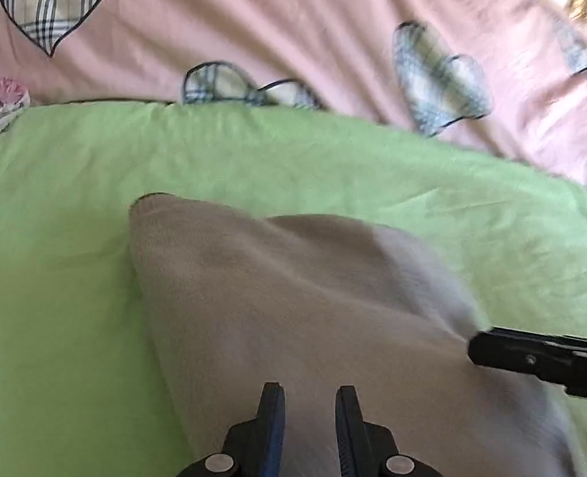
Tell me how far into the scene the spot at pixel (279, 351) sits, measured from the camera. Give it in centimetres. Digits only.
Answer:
15.2
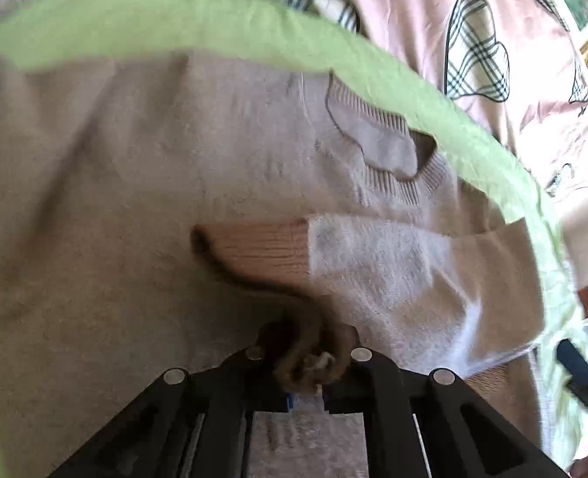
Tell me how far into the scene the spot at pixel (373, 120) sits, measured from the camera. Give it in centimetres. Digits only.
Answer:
22.7
